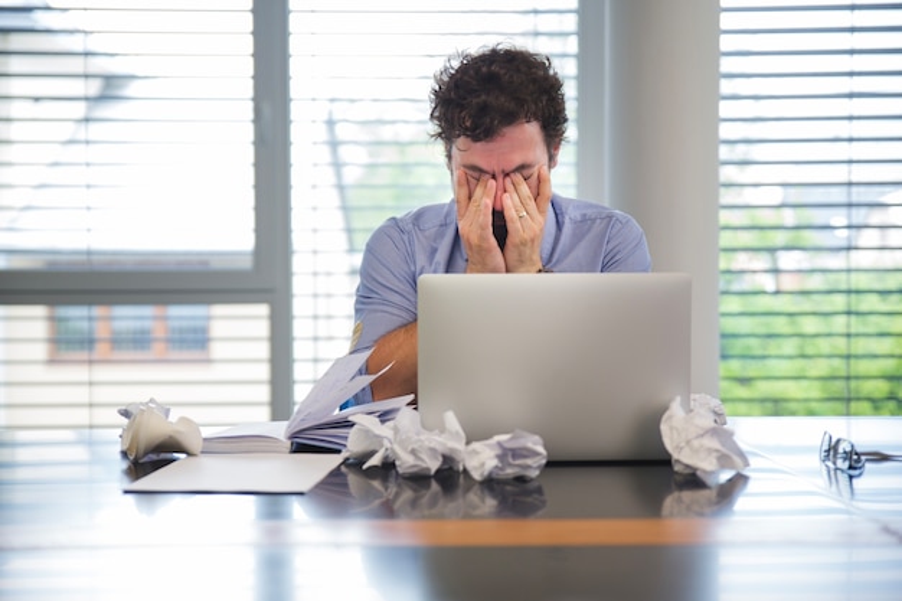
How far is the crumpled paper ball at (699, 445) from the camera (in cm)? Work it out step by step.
Endpoints: (674, 398), (715, 485)
Real size ≈ 10.2 cm
Size in pixels = sqrt((715 - 674)^2 + (485 - 398)^2) = 96 px
Focal length ≈ 990 px
Distance = focal length * real size / size in pixels = 990 * 10.2 / 96 = 105.2 cm
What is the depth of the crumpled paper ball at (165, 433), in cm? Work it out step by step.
Endpoints: (120, 436), (202, 436)
Real size ≈ 9.9 cm
Size in pixels = 202 - 120 = 82 px
Distance = focal length * real size / size in pixels = 990 * 9.9 / 82 = 119.5 cm
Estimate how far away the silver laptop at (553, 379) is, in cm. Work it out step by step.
Endpoints: (417, 367), (691, 367)
Real size ≈ 30.3 cm
Size in pixels = 691 - 417 = 274 px
Distance = focal length * real size / size in pixels = 990 * 30.3 / 274 = 109.5 cm
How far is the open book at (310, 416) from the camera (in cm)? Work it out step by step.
Endpoints: (201, 452), (371, 353)
Real size ≈ 24.7 cm
Size in pixels = sqrt((371 - 201)^2 + (452 - 353)^2) = 197 px
Distance = focal length * real size / size in pixels = 990 * 24.7 / 197 = 124.1 cm
